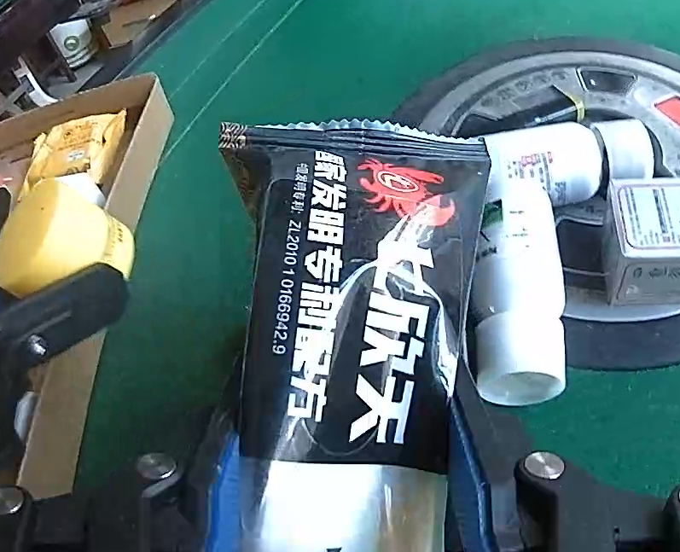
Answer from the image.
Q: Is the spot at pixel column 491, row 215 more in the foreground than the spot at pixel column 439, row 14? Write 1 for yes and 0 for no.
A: 1
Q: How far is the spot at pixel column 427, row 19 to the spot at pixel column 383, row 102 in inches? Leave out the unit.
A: 4.4
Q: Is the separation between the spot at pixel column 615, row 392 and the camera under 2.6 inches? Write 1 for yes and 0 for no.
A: 0
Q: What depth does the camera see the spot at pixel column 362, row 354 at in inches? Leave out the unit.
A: 3.8
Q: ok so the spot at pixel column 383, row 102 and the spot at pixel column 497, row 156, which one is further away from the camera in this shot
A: spot at pixel column 383, row 102
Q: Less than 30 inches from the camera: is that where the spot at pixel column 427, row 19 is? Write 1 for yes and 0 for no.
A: 1
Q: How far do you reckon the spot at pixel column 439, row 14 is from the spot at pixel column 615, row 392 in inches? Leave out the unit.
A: 12.1
